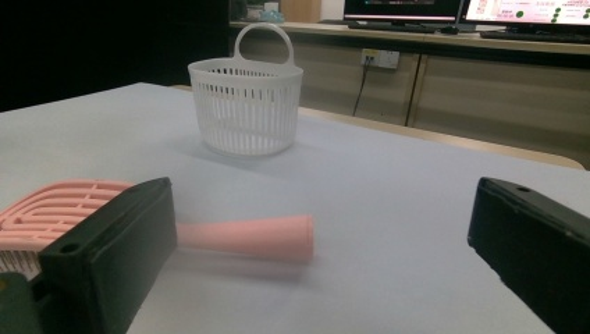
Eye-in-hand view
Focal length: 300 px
(1) Which is at a greater distance from the camera, the white slatted plastic basket at (246, 91) or the pink brush at (50, 212)? Answer in JSON.
Solution: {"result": "white slatted plastic basket"}
(2) Estimate the distance from the camera to the pink handle at (276, 238). (in centimeters) A rough figure will do. Answer in JSON.
Solution: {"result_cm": 19}
(3) Could you tell me whether the white slatted plastic basket at (246, 91) would fit into a gap 5.1 cm wide? Answer in JSON.
Solution: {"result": false}
